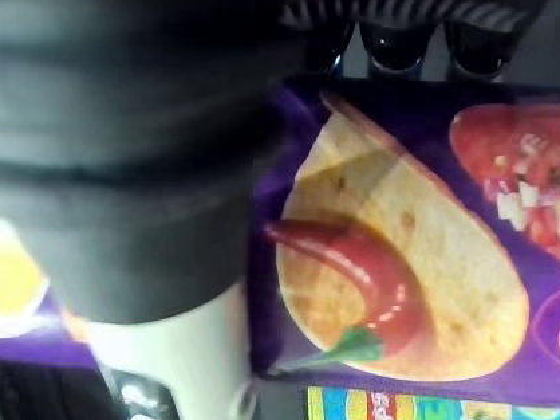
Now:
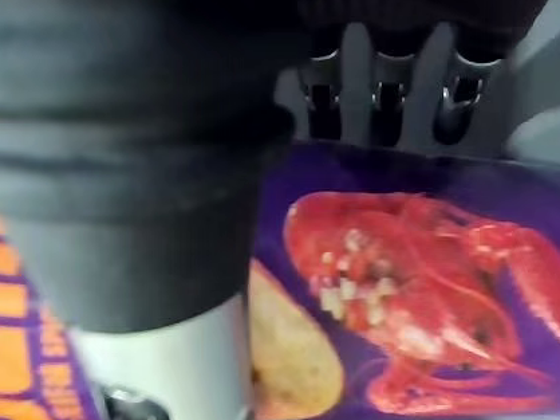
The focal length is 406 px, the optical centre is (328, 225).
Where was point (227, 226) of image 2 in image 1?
on the gripper
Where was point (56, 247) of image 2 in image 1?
on the gripper
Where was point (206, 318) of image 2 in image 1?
on the gripper
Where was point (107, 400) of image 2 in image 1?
on the gripper
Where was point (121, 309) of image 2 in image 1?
on the gripper
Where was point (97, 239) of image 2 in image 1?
on the gripper
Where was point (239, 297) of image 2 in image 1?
on the gripper
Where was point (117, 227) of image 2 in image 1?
on the gripper
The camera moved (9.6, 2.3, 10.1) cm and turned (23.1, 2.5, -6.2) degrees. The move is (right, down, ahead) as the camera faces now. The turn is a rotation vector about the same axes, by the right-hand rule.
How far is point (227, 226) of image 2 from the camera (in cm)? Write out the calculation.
Same point in image 1: it moves with the camera, so can't triangulate
Depth by eye ~ 5.5 cm
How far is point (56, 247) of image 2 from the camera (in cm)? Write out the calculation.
Same point in image 1: it moves with the camera, so can't triangulate
Depth by eye ~ 4.9 cm
